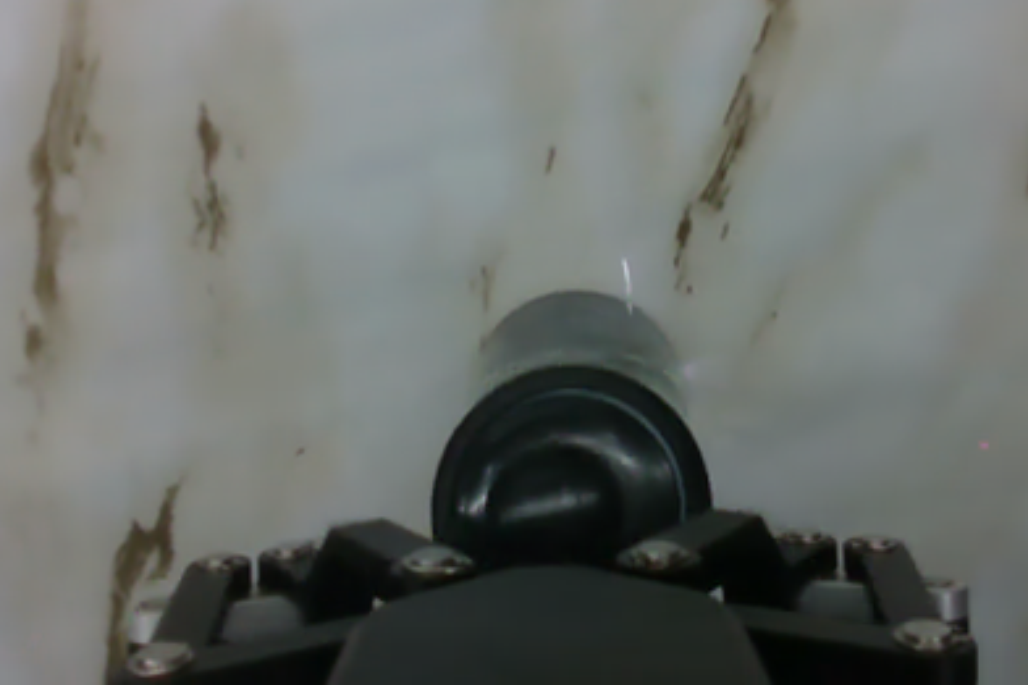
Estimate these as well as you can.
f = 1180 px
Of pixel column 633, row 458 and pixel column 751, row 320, pixel column 633, row 458 is higher.
